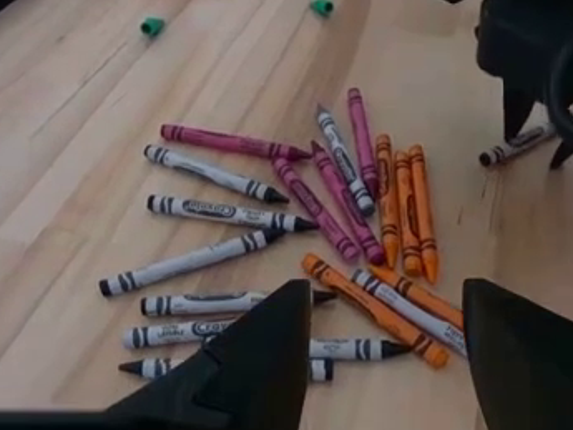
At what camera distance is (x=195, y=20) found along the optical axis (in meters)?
0.420

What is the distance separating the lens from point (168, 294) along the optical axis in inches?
10.56

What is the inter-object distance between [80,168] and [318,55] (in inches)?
6.97

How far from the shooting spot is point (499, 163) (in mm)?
312

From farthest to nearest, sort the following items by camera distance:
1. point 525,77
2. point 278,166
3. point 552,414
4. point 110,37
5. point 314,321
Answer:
point 110,37 > point 278,166 > point 314,321 > point 525,77 > point 552,414

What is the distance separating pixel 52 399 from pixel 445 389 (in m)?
0.168

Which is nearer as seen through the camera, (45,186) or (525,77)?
(525,77)

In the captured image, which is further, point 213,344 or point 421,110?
point 421,110

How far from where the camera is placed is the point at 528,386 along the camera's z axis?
0.075m

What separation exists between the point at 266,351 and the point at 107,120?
0.307 metres

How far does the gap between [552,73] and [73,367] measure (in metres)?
0.234

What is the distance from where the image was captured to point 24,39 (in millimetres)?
413

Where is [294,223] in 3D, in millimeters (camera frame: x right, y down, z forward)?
(5, 4, 283)

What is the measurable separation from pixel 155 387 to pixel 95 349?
0.204m

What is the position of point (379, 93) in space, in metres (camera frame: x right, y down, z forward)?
(0.063, -0.081, 0.356)

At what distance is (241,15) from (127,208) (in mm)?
199

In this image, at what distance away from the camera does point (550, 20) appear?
21.5cm

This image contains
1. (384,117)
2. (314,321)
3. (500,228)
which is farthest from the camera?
(384,117)

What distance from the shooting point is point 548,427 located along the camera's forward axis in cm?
7.0

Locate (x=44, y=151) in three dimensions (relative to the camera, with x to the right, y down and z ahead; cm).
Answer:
(-14.2, -3.7, 33.5)

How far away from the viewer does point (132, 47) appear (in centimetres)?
40.0

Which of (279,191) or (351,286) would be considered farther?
(279,191)

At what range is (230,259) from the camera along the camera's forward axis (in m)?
0.279
